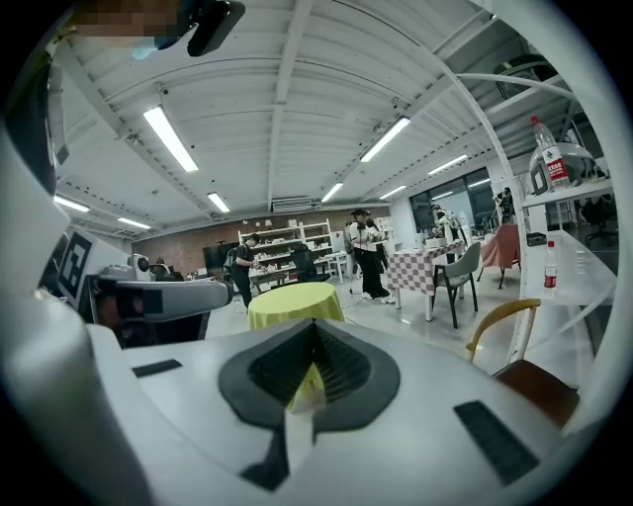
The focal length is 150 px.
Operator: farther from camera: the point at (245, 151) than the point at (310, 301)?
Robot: Yes
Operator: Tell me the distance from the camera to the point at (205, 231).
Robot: 4.46 m
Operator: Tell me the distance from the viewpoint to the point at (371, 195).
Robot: 5.16 m
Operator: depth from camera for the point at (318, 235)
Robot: 5.21 m
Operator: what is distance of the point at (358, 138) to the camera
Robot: 2.43 m
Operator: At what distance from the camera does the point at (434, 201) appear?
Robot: 4.37 m
